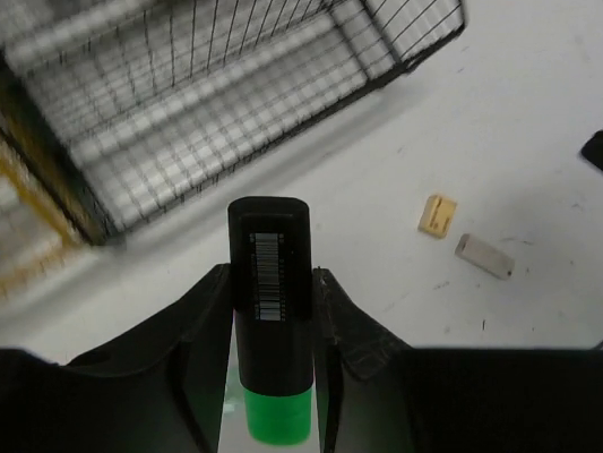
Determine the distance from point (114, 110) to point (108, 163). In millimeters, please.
41
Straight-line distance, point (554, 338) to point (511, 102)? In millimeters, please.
228
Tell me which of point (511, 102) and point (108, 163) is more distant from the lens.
point (511, 102)
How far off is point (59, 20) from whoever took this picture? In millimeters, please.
321
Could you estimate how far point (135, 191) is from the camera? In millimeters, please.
334
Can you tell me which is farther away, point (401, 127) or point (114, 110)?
point (401, 127)
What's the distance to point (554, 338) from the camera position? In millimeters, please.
428
